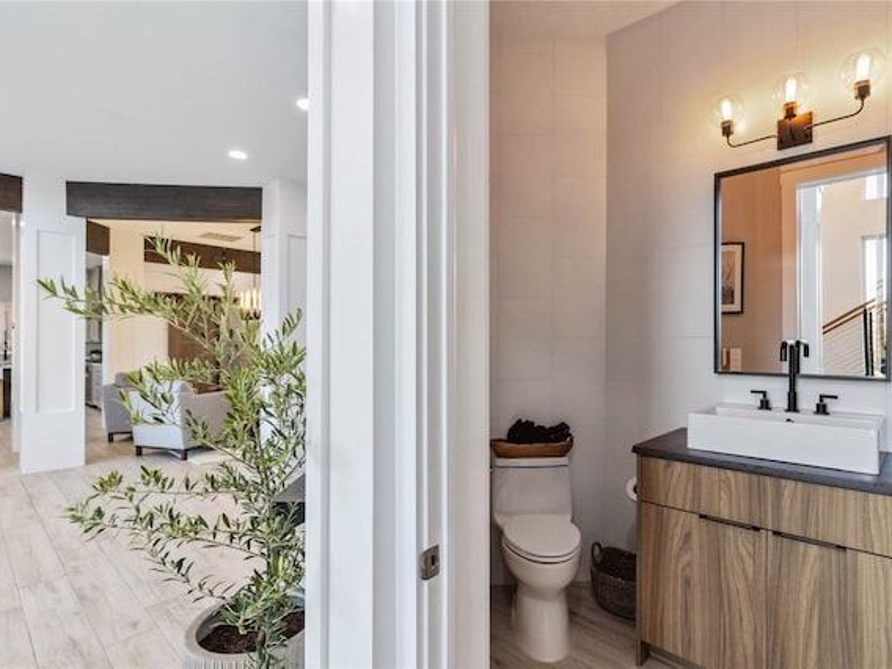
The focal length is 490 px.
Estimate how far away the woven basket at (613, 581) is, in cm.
226.0
